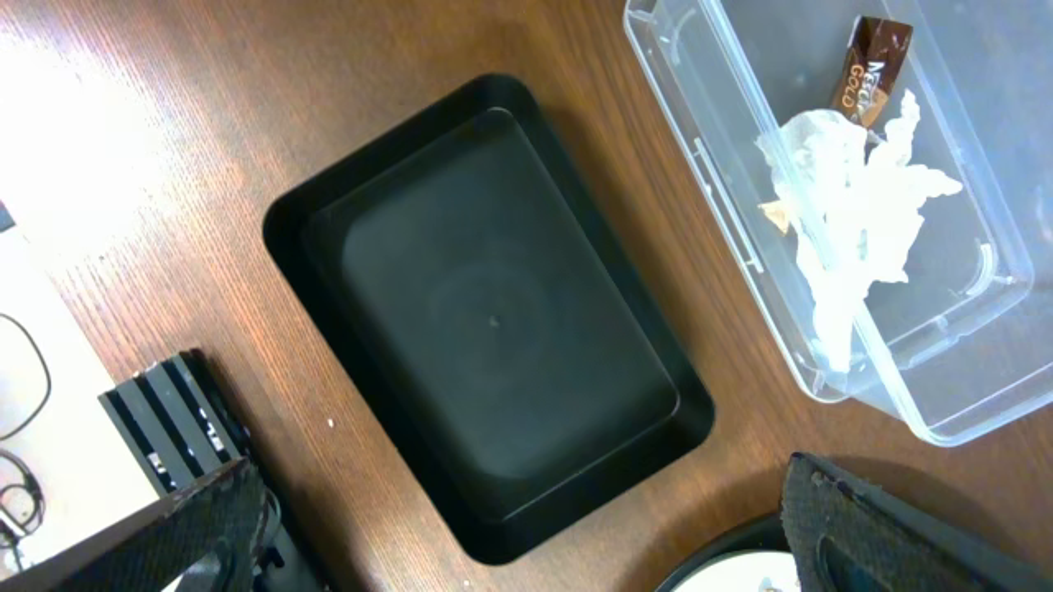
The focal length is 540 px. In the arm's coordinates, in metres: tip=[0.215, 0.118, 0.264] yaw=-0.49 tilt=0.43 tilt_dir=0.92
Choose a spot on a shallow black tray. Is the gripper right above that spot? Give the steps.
Shallow black tray: pixel (458, 272)
Going straight down, the gripper lands at: (499, 333)
Offset right in the image ≈ -0.028 m
Offset up in the image ≈ 0.042 m
Image right, in the arm's axes = (cos(yaw), sin(yaw)) = (cos(-0.49), sin(-0.49)) = (0.882, -0.471)
Image up, in the arm's axes = (-sin(yaw), cos(yaw)) = (0.471, 0.882)
Move = offset right × image right + offset up × image up = -0.028 × (0.882, -0.471) + 0.042 × (0.471, 0.882) = (-0.005, 0.050) m
Goal = tip + move = (0.215, 0.118) + (-0.005, 0.050) = (0.210, 0.168) m
Distance to move = √((-0.005)² + 0.050²) = 0.050 m
Lined up (within 0.02 m)? 0.050 ≥ 0.02, so no
